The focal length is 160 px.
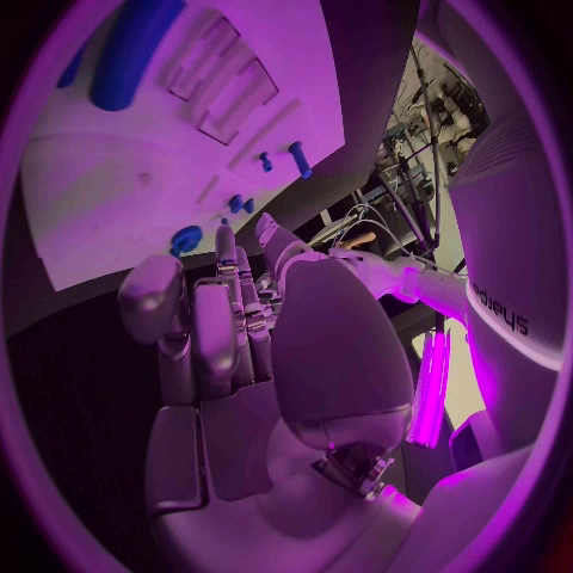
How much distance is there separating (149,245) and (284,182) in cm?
26.3

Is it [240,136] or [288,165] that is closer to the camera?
[240,136]

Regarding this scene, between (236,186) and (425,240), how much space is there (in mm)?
751

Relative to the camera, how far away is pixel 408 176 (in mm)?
516

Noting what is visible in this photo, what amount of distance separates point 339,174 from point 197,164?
15.01 inches

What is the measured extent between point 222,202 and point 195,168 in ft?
0.301

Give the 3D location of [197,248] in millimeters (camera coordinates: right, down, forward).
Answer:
(-198, -70, 347)

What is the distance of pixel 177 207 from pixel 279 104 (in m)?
0.169

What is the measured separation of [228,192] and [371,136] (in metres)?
0.315

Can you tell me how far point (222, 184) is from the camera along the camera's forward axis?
0.673 ft

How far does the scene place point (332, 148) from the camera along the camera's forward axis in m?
0.256

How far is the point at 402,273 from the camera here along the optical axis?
1.252 ft

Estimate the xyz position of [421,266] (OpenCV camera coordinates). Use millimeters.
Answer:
(414, -45, 369)

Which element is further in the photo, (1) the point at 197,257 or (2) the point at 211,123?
(1) the point at 197,257

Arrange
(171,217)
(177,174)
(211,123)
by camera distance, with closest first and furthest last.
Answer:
(211,123) < (177,174) < (171,217)

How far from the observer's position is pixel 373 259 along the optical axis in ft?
1.130

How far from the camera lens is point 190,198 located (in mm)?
191

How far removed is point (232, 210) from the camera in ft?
0.807

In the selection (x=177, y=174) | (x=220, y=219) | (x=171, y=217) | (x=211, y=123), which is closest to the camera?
(x=211, y=123)

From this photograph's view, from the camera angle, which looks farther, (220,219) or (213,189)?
(220,219)

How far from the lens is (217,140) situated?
118 millimetres

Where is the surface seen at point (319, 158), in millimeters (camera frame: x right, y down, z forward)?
(73, -197, 270)

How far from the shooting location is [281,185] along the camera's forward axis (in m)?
0.299
